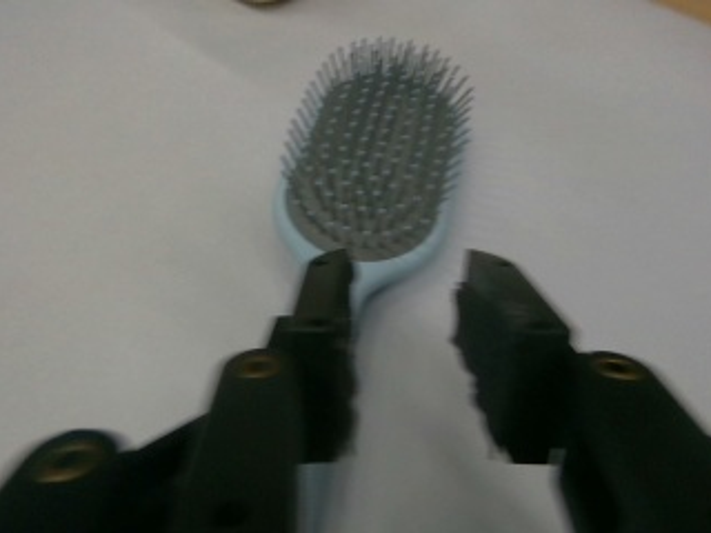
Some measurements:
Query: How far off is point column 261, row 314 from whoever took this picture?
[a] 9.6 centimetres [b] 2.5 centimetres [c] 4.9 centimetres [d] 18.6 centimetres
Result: d
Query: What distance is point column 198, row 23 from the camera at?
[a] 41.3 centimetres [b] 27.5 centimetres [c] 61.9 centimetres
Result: b
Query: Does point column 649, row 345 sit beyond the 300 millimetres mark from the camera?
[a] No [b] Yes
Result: a
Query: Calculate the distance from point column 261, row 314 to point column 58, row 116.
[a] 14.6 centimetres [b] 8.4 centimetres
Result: a
